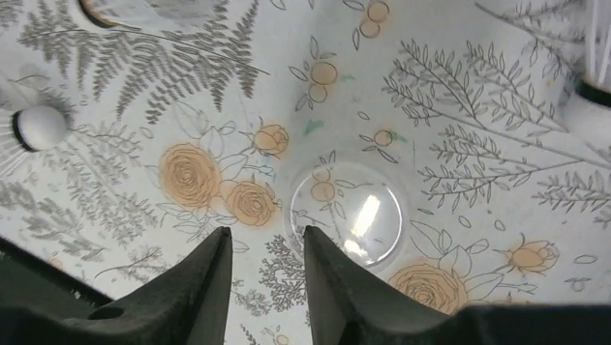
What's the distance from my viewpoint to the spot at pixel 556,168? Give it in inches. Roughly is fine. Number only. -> 8
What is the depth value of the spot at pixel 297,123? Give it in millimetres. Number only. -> 218
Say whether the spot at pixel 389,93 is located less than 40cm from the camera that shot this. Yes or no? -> yes
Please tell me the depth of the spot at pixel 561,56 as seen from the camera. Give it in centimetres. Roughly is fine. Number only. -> 18
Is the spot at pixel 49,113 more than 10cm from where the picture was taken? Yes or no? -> yes
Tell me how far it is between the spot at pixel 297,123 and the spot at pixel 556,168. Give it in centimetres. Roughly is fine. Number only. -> 12
